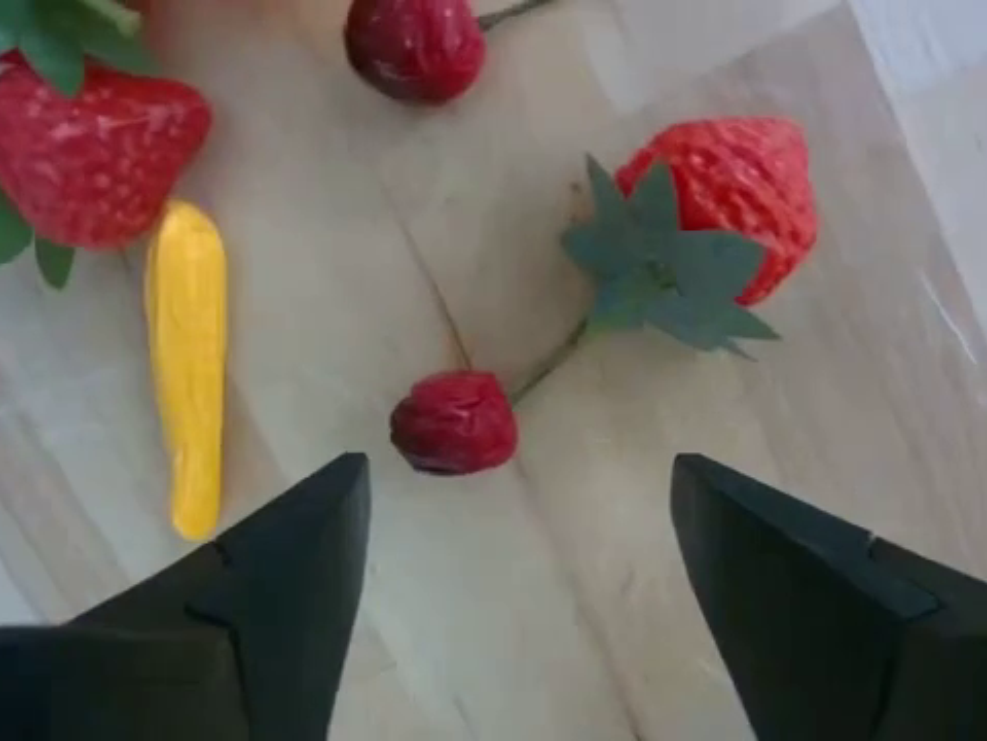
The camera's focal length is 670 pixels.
To reach the dimpled strawberry located at x=708, y=196, which way would the small dark red berry located at x=453, y=420 need to slide across the image, right or left? right
In the image, which vertical direction moves the gripper away from the dimpled strawberry located at x=708, y=196? down
